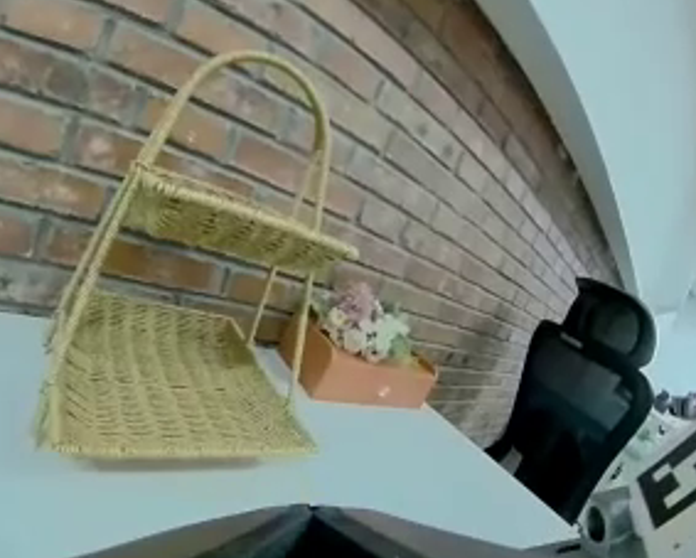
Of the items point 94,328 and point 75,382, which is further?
point 94,328

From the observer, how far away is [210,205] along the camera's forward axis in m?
0.206

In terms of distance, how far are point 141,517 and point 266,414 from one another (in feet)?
0.535

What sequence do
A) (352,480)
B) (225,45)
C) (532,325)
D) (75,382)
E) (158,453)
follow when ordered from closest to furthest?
(158,453) < (75,382) < (352,480) < (225,45) < (532,325)

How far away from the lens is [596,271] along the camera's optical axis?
1601 mm

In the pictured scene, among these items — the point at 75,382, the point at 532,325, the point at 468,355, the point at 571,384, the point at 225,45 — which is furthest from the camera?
the point at 532,325

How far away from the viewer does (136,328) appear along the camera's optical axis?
0.390 m

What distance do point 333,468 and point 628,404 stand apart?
0.740 m

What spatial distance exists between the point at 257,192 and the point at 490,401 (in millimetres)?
1284

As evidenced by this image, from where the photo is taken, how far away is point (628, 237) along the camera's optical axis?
4.081 ft

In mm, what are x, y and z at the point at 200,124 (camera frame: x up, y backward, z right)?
(192, -415, -173)

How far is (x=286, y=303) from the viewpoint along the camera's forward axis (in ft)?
1.953

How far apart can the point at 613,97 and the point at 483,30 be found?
15.40 inches

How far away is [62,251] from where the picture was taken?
359mm

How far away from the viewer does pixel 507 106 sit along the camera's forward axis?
75.9 centimetres

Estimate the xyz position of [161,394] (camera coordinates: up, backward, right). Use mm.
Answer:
(-110, -318, -181)

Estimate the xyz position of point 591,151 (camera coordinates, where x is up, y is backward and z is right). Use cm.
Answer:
(32.5, -83.8, 60.0)

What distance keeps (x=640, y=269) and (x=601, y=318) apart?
112.6 centimetres

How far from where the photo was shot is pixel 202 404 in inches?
13.24

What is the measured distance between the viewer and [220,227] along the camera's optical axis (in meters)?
0.225

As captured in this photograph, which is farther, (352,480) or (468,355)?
(468,355)

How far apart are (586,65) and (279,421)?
840 millimetres

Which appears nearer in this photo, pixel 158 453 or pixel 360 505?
pixel 158 453
